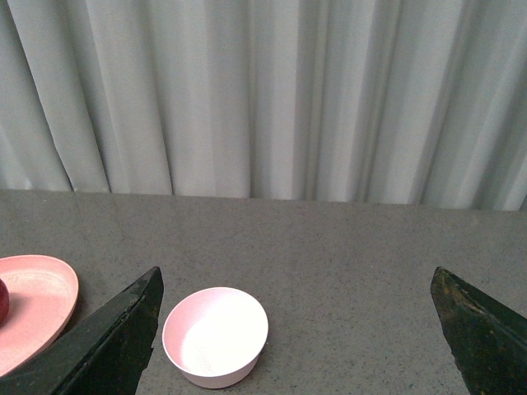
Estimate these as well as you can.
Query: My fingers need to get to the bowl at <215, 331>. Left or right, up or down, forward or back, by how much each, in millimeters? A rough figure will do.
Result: 72 mm left; 289 mm down; 207 mm forward.
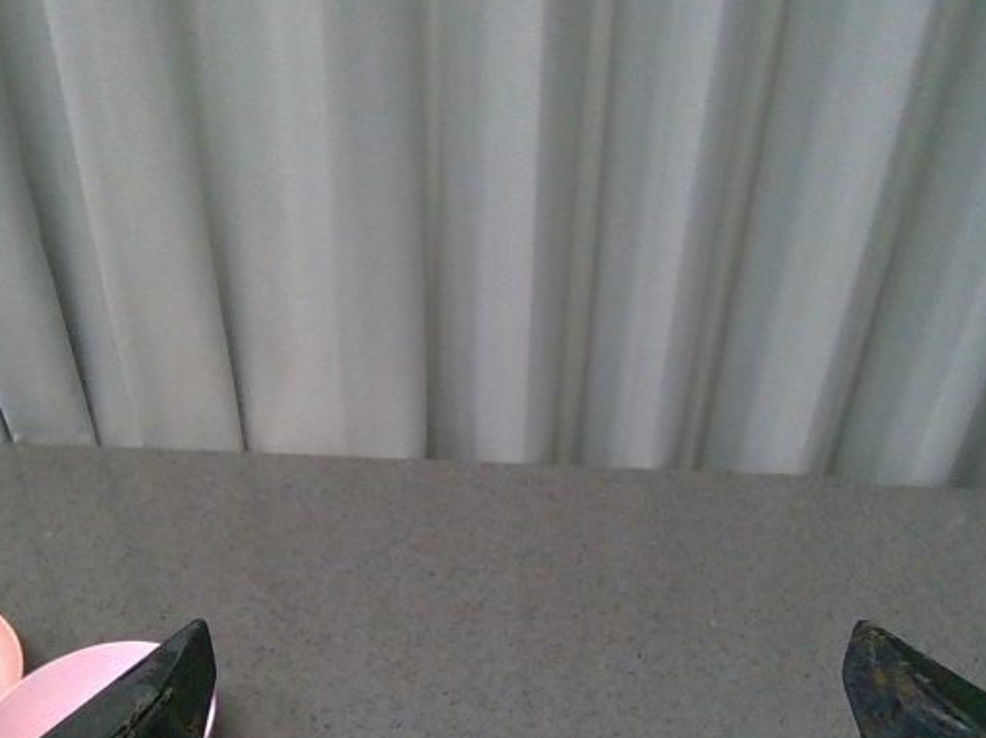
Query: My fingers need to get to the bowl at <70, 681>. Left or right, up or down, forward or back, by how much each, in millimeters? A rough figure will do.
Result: 225 mm left; 253 mm down; 239 mm forward.
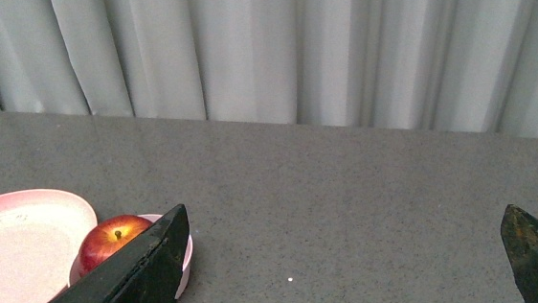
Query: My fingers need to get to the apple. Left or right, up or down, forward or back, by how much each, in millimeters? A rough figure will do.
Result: 190 mm left; 193 mm down; 181 mm forward.
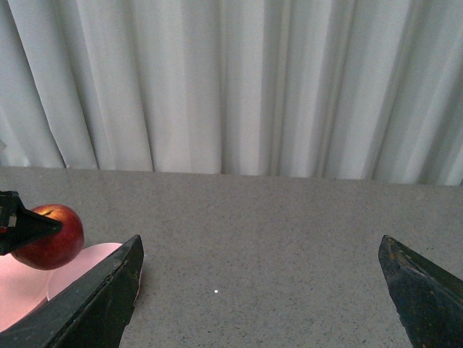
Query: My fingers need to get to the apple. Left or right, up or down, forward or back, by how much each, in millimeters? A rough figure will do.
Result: 212 mm left; 168 mm down; 166 mm forward.
